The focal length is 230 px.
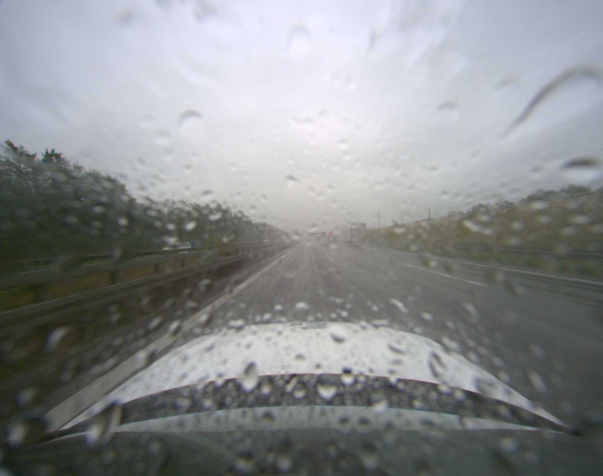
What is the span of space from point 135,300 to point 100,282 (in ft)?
2.74

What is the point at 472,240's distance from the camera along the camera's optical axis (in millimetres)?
22150

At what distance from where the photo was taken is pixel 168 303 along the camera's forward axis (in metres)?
5.55

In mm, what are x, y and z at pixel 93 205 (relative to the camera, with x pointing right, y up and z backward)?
(-33233, 4759, -35297)

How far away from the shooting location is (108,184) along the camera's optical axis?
3542cm

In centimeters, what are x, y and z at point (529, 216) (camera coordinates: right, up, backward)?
(1999, 175, -2020)

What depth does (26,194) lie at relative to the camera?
76.0ft

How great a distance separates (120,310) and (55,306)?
60.4 inches

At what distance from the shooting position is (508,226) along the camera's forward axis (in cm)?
2064

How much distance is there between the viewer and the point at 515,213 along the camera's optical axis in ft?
74.2

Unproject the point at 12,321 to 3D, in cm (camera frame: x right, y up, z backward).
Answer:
(-376, -107, -289)

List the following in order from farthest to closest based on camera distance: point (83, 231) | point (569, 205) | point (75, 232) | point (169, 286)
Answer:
point (83, 231) → point (75, 232) → point (569, 205) → point (169, 286)

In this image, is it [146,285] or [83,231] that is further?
[83,231]

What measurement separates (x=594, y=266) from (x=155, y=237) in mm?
53464

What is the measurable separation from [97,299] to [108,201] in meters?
41.2

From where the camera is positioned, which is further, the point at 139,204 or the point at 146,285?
the point at 139,204

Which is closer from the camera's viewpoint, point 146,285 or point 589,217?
point 146,285

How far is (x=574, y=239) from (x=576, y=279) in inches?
302

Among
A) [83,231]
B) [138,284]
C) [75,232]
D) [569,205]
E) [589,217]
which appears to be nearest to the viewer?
[138,284]

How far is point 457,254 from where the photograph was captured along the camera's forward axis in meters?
18.5

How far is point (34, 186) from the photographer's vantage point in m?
26.6

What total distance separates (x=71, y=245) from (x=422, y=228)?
4859 cm

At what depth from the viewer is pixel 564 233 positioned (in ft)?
49.1
